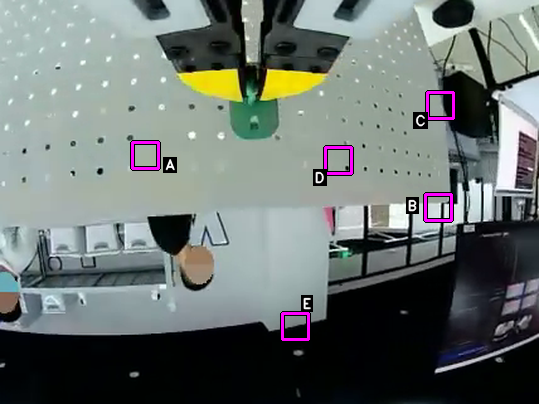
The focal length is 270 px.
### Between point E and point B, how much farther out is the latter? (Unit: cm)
Roughly 143.2 cm farther from the camera.

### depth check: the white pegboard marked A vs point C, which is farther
Point C is further.

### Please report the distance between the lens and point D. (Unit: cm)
I'd estimate 26.1 cm.

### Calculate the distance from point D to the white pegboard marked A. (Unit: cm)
Best guess: 18.1 cm.

